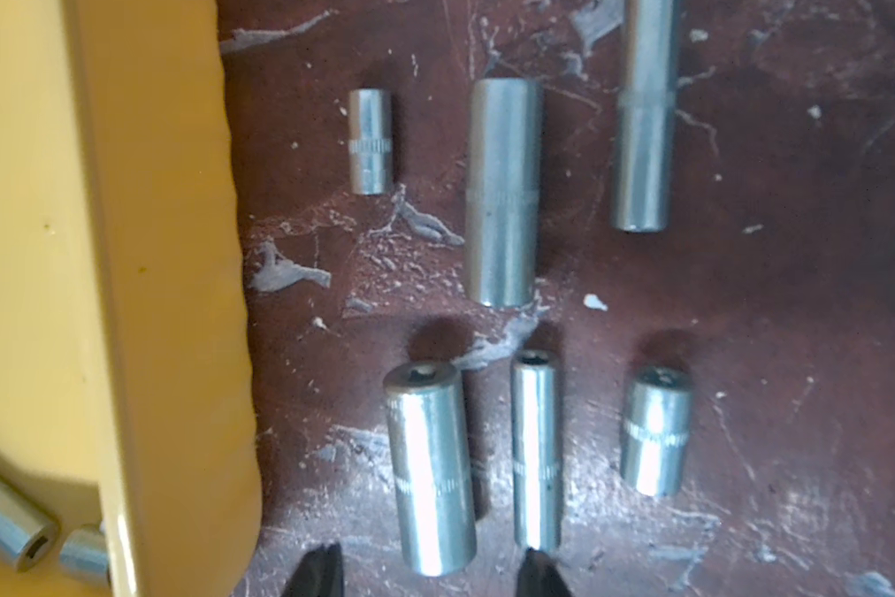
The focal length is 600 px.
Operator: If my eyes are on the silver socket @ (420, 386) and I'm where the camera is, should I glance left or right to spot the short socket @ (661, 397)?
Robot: right
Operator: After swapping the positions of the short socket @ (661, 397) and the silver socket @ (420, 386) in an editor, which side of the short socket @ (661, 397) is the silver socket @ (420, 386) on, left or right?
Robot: right
